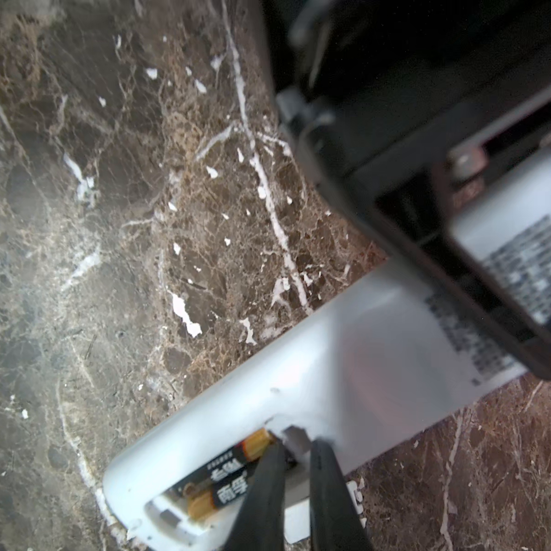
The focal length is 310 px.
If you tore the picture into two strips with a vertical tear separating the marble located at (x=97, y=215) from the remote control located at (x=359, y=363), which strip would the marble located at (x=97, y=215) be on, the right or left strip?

Left

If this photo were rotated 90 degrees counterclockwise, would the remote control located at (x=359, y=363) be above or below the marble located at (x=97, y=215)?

Above

